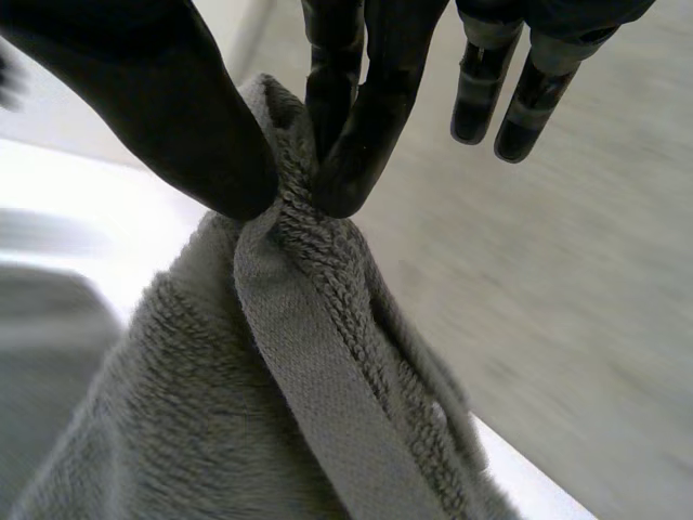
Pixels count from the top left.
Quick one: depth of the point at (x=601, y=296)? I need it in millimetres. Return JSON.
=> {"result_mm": 503}
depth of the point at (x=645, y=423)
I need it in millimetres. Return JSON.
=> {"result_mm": 469}
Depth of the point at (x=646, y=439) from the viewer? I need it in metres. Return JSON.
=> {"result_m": 0.468}
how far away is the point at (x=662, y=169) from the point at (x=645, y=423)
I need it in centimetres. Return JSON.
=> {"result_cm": 28.4}
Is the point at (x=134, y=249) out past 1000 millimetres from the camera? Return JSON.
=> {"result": false}
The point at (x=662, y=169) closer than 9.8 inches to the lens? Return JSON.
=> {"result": false}
